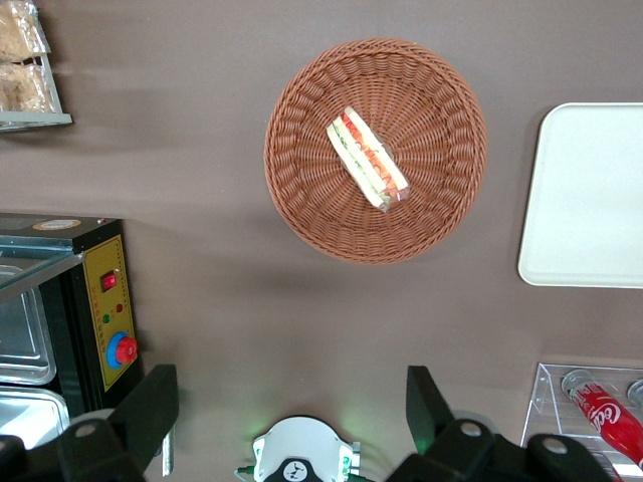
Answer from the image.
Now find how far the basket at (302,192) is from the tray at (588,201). The distance of the tray at (588,201) from the basket at (302,192) is about 41.7 cm.
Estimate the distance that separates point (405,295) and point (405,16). Point (405,295) and point (405,16) are 40.4 cm apart.
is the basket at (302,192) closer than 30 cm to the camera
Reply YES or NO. NO
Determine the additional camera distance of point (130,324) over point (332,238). The depth offset of point (130,324) relative to point (332,238) is 9.1 cm.
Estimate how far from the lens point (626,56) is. The distance between the camera and point (626,56) comes out to 50.6 cm.
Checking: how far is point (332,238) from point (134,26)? The 3D distance between point (332,238) and point (134,26) comes to 40.8 cm.
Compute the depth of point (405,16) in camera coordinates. Point (405,16) appears at a camera distance of 51.2 cm.
